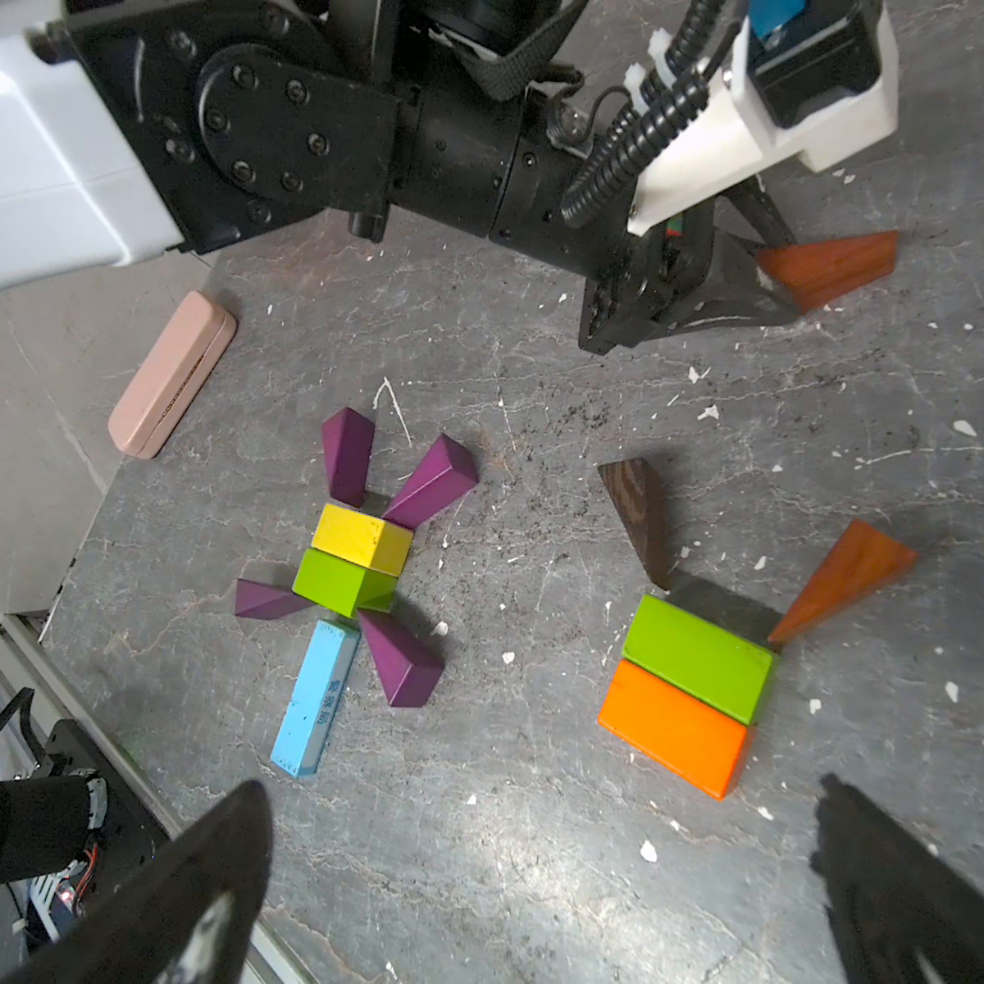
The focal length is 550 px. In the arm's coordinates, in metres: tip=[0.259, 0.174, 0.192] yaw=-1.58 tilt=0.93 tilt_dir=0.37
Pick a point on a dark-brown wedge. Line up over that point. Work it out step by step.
Dark-brown wedge: at (638, 520)
Where the gripper would land: (723, 766)
Error right in the picture ≈ -0.030 m
Error up in the picture ≈ 0.100 m
Picture right, in the arm's axes = (cos(yaw), sin(yaw)) = (cos(-1.58), sin(-1.58)) = (-0.009, -1.000)
Picture up, in the arm's axes = (-sin(yaw), cos(yaw)) = (1.000, -0.009)
Move = error right × picture right + error up × picture up = -0.030 × (-0.009, -1.000) + 0.100 × (1.000, -0.009) = (0.100, 0.029) m
Target = tip + move = (0.259, 0.174) + (0.100, 0.029) = (0.359, 0.203) m
Length of the move = √(0.100² + 0.029²) = 0.104 m
Lined up already (within 0.02 m)? 0.104 ≥ 0.02, so no
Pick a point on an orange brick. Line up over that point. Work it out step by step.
Orange brick: at (672, 726)
Where the gripper would land: (723, 766)
Error right in the picture ≈ -0.019 m
Error up in the picture ≈ 0.014 m
Picture right, in the arm's axes = (cos(yaw), sin(yaw)) = (cos(-1.58), sin(-1.58)) = (-0.009, -1.000)
Picture up, in the arm's axes = (-sin(yaw), cos(yaw)) = (1.000, -0.009)
Move = error right × picture right + error up × picture up = -0.019 × (-0.009, -1.000) + 0.014 × (1.000, -0.009) = (0.014, 0.019) m
Target = tip + move = (0.259, 0.174) + (0.014, 0.019) = (0.273, 0.193) m
Length of the move = √(0.014² + 0.019²) = 0.024 m
Lined up already (within 0.02 m)? 0.024 ≥ 0.02, so no
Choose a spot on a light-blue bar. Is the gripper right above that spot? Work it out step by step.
Light-blue bar: at (316, 697)
Where the gripper would land: (723, 766)
Error right in the picture ≈ -0.250 m
Error up in the picture ≈ 0.028 m
Picture right, in the arm's axes = (cos(yaw), sin(yaw)) = (cos(-1.58), sin(-1.58)) = (-0.009, -1.000)
Picture up, in the arm's axes = (-sin(yaw), cos(yaw)) = (1.000, -0.009)
Move = error right × picture right + error up × picture up = -0.250 × (-0.009, -1.000) + 0.028 × (1.000, -0.009) = (0.030, 0.250) m
Target = tip + move = (0.259, 0.174) + (0.030, 0.250) = (0.289, 0.424) m
Length of the move = √(0.030² + 0.250²) = 0.252 m
Lined up (within 0.02 m)? 0.252 ≥ 0.02, so no
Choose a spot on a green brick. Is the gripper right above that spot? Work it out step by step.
Green brick: at (343, 583)
Where the gripper would land: (723, 766)
Error right in the picture ≈ -0.222 m
Error up in the picture ≈ 0.089 m
Picture right, in the arm's axes = (cos(yaw), sin(yaw)) = (cos(-1.58), sin(-1.58)) = (-0.009, -1.000)
Picture up, in the arm's axes = (-sin(yaw), cos(yaw)) = (1.000, -0.009)
Move = error right × picture right + error up × picture up = -0.222 × (-0.009, -1.000) + 0.089 × (1.000, -0.009) = (0.091, 0.221) m
Target = tip + move = (0.259, 0.174) + (0.091, 0.221) = (0.350, 0.395) m
Length of the move = √(0.091² + 0.221²) = 0.239 m
Lined up (within 0.02 m)? 0.239 ≥ 0.02, so no
